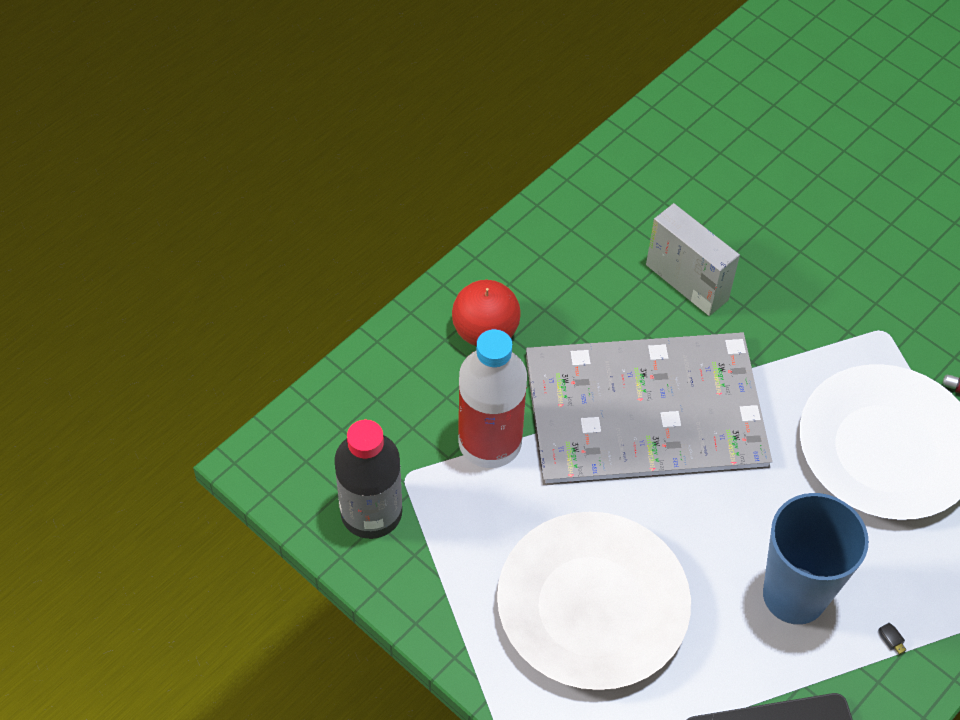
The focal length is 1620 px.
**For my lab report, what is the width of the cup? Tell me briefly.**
About 0.3 feet across.

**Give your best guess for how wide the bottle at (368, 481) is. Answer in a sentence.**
I'd say 0.2 feet.

